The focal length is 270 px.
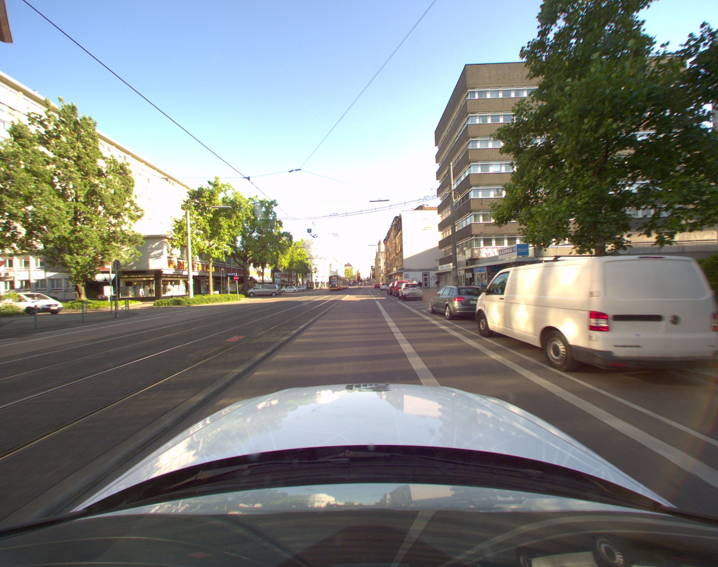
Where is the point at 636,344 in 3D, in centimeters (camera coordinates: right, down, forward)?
(385, 87, 379)

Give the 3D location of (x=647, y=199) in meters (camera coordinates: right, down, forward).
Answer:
(9.25, -2.65, 8.77)

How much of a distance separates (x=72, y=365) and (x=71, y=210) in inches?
1220

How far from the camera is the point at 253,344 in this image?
6500 mm

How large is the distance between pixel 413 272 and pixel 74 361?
51.1 metres

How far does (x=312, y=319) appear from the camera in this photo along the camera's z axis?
36.6 ft

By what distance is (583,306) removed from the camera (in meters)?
4.12

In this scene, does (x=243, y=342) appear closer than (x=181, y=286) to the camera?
Yes

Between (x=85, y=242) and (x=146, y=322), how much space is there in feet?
71.8

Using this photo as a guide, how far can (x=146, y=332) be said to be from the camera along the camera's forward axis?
29.9 ft

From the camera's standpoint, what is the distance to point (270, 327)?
938 cm

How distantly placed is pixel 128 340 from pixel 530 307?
33.4ft

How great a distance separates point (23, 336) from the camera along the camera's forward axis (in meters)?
10.5

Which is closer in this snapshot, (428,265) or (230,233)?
(230,233)

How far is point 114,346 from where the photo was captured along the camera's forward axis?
6797 millimetres

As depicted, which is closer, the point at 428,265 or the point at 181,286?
the point at 181,286

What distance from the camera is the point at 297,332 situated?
27.4 feet

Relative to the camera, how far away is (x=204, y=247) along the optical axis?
34.2 m

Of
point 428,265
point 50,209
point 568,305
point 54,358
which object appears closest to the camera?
point 568,305

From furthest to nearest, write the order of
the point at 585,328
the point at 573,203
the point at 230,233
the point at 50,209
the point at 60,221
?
the point at 230,233 > the point at 50,209 > the point at 60,221 > the point at 573,203 > the point at 585,328

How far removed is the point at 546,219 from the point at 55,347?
15.3 m

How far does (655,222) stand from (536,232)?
10.7ft

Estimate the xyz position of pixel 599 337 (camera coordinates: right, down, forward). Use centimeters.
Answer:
(345, 81, 393)
